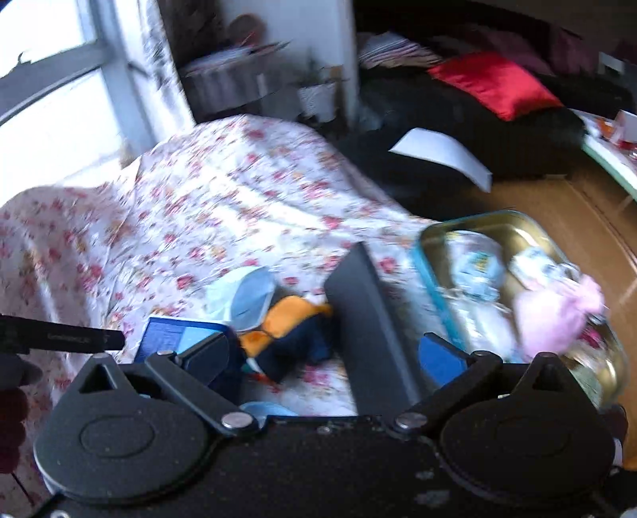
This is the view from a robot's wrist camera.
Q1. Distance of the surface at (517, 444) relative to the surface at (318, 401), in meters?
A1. ~0.211 m.

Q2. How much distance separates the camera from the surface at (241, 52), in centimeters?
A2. ~63.8 cm.

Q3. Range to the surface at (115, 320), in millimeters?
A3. ~313 mm.

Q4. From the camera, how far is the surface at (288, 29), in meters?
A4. ~0.800 m.

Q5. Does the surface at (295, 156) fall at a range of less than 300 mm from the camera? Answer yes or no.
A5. No.

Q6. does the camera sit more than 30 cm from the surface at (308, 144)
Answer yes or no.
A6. Yes.

